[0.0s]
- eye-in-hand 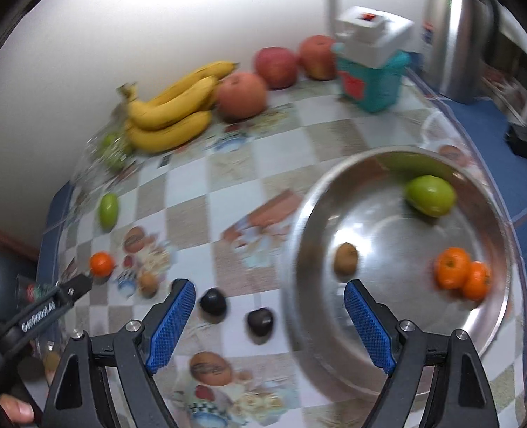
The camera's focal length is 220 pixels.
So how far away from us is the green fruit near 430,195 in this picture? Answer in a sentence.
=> Its depth is about 153 mm.
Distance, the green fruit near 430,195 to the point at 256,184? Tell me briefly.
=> Approximately 184 mm.
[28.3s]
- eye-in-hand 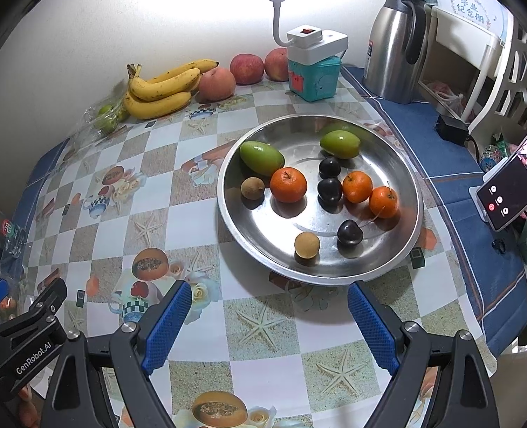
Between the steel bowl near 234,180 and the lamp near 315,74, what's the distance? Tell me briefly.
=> Around 235 mm, point to point.
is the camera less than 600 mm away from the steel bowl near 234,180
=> Yes.
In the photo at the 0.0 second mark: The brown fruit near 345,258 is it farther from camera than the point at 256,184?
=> No.
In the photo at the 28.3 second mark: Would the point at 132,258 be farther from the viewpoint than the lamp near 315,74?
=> No.
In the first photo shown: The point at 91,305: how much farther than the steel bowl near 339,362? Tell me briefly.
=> 119 mm, approximately.
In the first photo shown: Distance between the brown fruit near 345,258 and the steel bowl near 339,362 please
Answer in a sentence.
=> It comes to 87 mm.
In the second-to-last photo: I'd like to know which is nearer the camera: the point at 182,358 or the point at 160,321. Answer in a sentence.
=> The nearer one is the point at 160,321.
